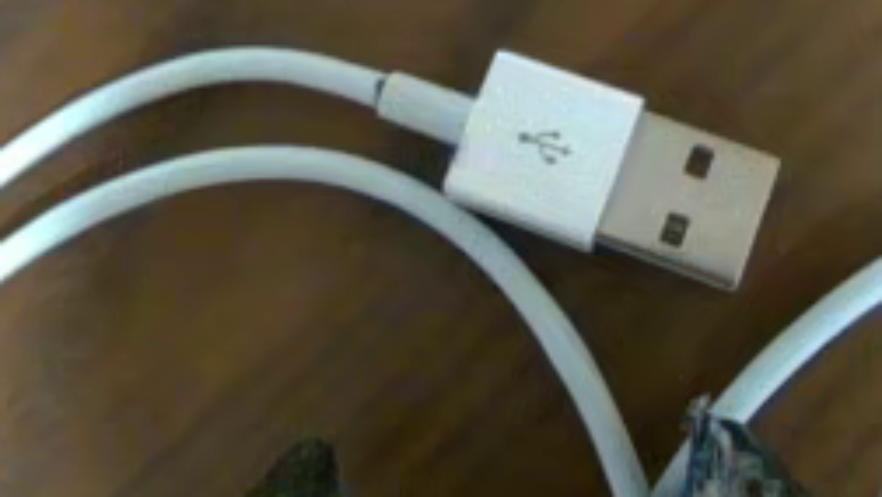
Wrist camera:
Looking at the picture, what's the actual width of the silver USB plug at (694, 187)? 0.5 inches
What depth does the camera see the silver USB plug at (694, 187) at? 3.7 inches
